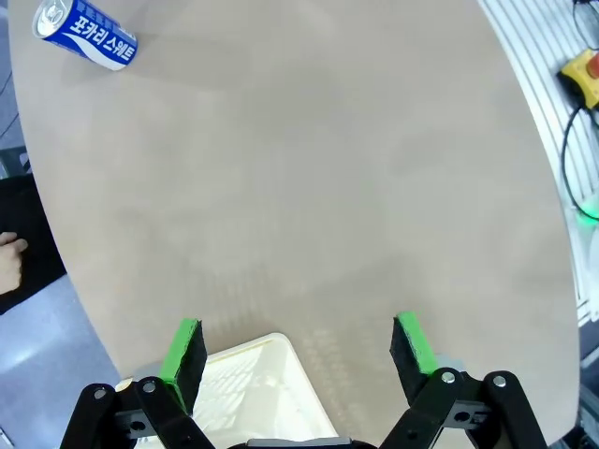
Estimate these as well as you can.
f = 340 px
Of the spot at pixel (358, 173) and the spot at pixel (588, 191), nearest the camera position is the spot at pixel (358, 173).
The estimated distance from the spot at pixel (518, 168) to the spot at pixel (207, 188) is three hundred forty-one millimetres.
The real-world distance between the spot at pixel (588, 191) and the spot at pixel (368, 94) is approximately four hundred sixty-two millimetres.
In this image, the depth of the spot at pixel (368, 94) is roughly three hundred nineteen millimetres.
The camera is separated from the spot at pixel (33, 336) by one thousand three hundred ninety-three millimetres.
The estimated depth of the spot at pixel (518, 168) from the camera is three hundred eighteen millimetres.
